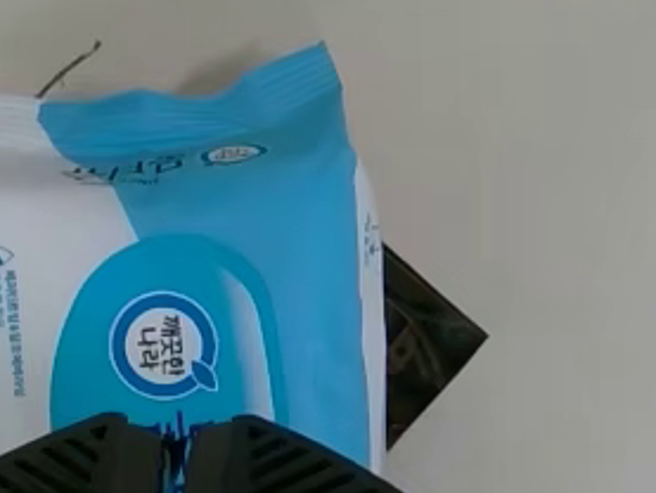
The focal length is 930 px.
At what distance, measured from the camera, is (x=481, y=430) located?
0.218 meters

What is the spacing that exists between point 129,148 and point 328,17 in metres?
0.064

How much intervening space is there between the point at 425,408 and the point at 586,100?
0.259 feet

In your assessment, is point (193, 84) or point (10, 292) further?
point (193, 84)

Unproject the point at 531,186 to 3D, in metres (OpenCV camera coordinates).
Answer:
(0.046, -0.013, 0.219)

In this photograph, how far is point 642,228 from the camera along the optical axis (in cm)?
22.1

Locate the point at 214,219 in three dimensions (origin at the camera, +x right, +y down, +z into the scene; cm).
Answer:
(-2.0, -0.5, 16.3)

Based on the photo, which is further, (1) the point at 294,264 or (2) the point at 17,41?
(2) the point at 17,41

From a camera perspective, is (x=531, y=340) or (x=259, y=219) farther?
(x=531, y=340)

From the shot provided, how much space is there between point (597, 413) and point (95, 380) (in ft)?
0.401

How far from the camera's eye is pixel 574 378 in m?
0.220

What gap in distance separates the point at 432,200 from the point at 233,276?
71mm

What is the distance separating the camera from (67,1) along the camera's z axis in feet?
0.688

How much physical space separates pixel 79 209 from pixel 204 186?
0.075 feet

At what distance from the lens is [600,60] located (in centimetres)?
22.1

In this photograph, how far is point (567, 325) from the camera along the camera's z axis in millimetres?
220

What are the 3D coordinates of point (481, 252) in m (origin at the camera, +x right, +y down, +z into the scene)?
(0.035, 0.002, 0.218)

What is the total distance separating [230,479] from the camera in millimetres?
107

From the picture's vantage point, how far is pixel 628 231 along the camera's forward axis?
221 millimetres

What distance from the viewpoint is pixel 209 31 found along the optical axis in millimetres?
213

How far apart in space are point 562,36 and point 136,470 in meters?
0.153
